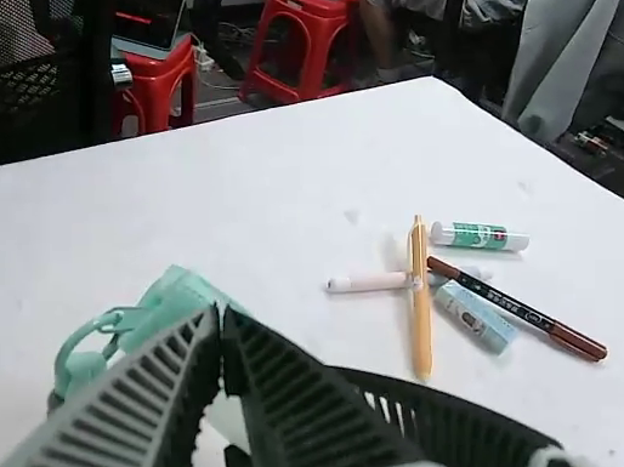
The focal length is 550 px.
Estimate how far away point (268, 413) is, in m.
0.10
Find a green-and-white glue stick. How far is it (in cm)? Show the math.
Position in the image: (480, 237)
Edges: (430, 232), (529, 241)
Size in the image = √((529 − 430)² + (241 − 232)²) = 99 px
True size ≈ 7.3 cm
Depth = focal length × true size ÷ size in the image = 550 × 7.3 ÷ 99 = 40.6 cm
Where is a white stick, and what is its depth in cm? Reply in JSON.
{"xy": [369, 280], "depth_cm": 37.2}
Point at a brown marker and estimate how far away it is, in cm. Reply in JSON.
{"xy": [518, 309], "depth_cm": 36.2}
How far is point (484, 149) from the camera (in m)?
0.51
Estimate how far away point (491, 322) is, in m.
0.35
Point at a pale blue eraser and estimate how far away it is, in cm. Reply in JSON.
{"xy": [474, 317], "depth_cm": 36.1}
